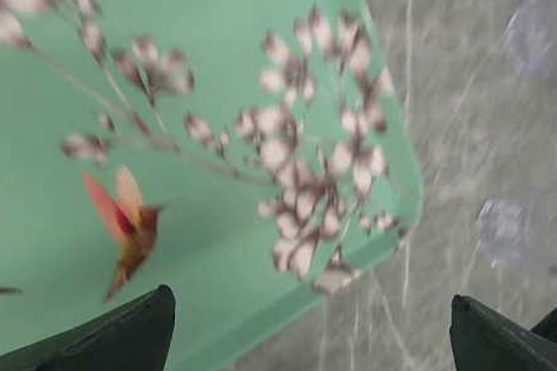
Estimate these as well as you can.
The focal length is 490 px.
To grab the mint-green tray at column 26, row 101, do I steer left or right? left
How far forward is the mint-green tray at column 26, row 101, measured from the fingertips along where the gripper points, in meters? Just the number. 0.122
